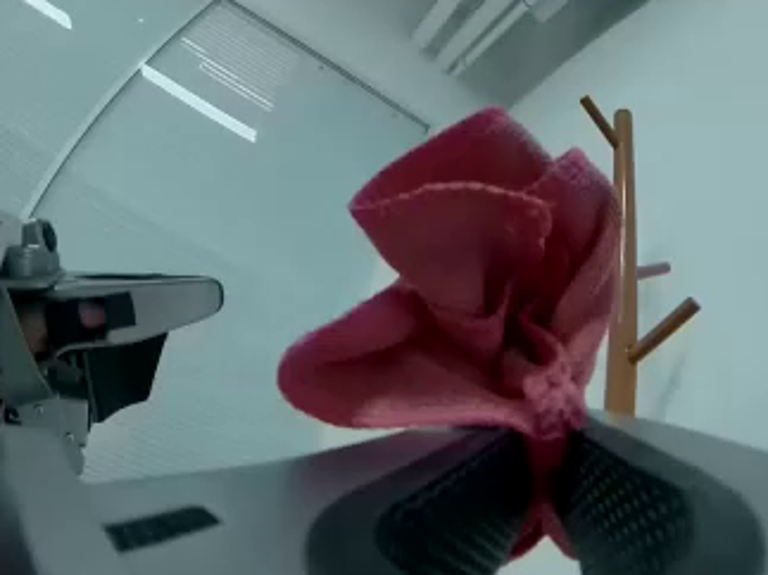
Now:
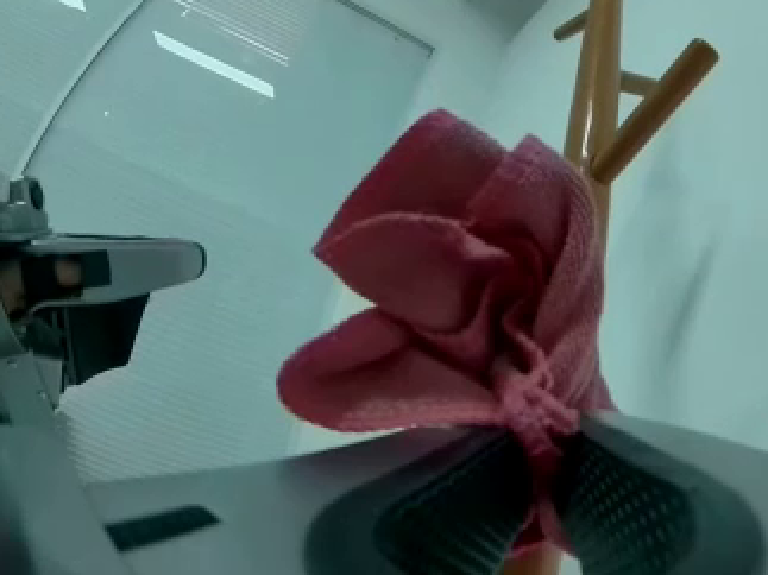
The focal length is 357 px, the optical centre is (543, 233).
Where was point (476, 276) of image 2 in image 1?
moved
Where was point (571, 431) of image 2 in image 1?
on the gripper
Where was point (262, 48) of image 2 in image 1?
[267, 114]
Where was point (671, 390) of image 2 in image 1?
hidden
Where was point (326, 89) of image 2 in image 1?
[327, 160]
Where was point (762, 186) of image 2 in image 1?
[715, 317]
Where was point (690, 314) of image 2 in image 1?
[663, 404]
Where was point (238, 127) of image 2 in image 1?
[242, 193]
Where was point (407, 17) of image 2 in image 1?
[404, 93]
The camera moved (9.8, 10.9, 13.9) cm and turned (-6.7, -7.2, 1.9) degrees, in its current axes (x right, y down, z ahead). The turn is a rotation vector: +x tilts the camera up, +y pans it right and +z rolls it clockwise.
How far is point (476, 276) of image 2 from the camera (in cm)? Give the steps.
Same point in image 1: it moved, so can't triangulate
Depth ≈ 9.8 cm
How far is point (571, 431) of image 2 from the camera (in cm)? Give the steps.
Same point in image 1: it moves with the camera, so can't triangulate
Depth ≈ 9.1 cm
